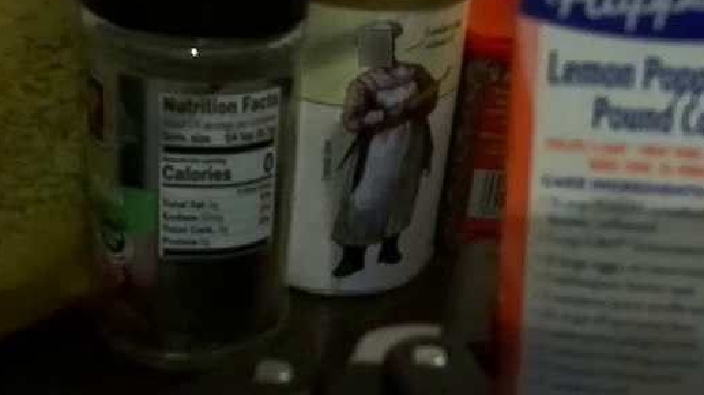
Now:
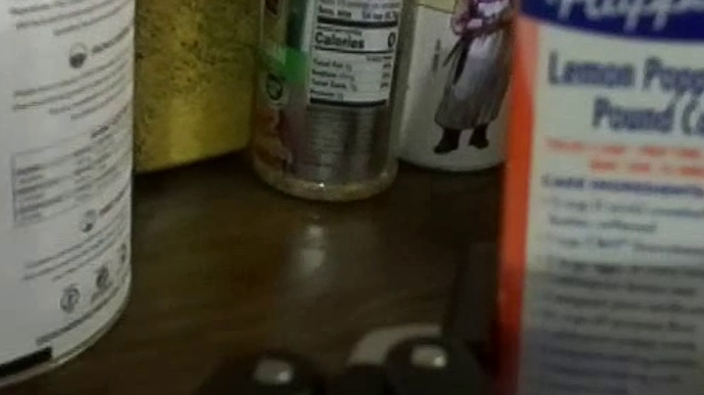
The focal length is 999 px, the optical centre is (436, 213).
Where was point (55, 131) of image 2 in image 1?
out of view
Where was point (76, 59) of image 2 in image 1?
out of view
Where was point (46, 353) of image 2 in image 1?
out of view
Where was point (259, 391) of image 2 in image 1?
on the gripper
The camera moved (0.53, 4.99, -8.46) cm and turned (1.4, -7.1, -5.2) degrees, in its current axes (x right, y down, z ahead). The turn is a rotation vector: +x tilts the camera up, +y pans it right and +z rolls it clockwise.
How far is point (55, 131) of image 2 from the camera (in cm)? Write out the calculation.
Same point in image 1: out of view, so can't triangulate
Estimated depth: about 23.0 cm
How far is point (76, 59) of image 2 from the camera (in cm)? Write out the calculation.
Same point in image 1: out of view, so can't triangulate
Estimated depth: about 22.7 cm
